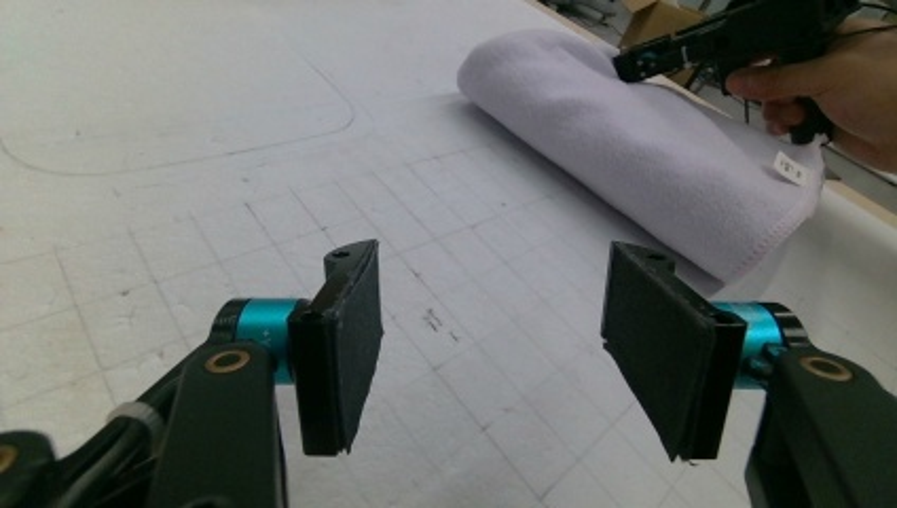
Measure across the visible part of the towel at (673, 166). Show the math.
Actual size: about 19.2 cm
Edge pixels: (459, 70), (798, 223)
Size in pixels = sqrt((798 - 459)^2 + (223 - 70)^2) = 372 px
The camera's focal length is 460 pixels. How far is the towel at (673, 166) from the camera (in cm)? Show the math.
Distance from the camera = focal length * actual size / size in pixels = 460 * 19.2 / 372 = 23.7 cm
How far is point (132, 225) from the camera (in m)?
0.15
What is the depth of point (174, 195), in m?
0.17
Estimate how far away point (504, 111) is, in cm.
26.4
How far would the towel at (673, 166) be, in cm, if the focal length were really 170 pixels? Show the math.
Distance from the camera = focal length * actual size / size in pixels = 170 * 19.2 / 372 = 8.8 cm
